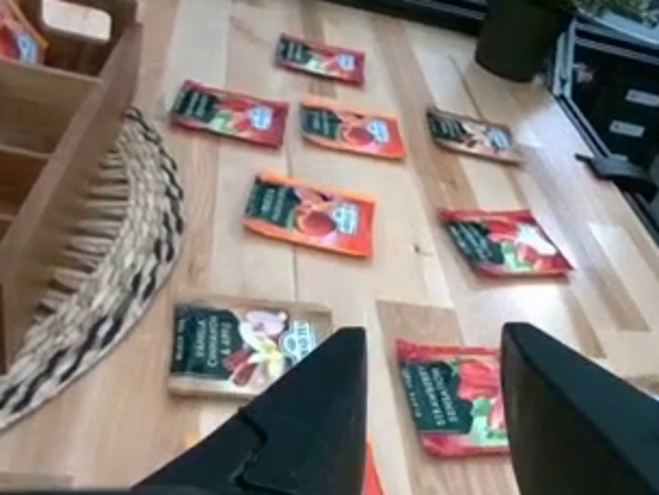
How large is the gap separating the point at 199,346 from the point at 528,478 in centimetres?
24.2

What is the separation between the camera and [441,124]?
0.554 metres

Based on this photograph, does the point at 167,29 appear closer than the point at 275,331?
No

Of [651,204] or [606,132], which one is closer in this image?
[651,204]

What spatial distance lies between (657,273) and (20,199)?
1.291 ft

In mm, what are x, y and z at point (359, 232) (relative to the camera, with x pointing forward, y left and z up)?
(416, -19, 9)

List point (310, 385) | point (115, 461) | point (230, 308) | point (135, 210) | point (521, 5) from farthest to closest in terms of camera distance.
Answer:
point (521, 5)
point (135, 210)
point (230, 308)
point (115, 461)
point (310, 385)

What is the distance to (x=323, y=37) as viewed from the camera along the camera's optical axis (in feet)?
2.079

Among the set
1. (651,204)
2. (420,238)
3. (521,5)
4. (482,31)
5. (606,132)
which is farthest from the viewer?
(606,132)

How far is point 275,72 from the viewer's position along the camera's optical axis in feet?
1.824

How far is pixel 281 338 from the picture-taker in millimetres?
334

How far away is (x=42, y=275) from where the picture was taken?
1.005 ft

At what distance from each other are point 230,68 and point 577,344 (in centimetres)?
32.8

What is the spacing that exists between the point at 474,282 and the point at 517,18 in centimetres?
33.2

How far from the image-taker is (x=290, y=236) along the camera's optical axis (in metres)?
0.397

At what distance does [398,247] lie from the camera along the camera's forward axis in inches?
16.46

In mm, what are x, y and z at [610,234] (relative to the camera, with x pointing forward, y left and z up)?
(494, -203, 9)

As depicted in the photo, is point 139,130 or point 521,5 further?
point 521,5

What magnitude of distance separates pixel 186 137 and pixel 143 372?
0.195 metres

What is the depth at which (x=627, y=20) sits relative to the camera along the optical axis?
818 millimetres

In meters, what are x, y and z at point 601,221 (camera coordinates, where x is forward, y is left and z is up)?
(0.504, -0.201, 0.019)

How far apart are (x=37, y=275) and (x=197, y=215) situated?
11.3cm

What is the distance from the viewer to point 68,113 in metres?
0.377
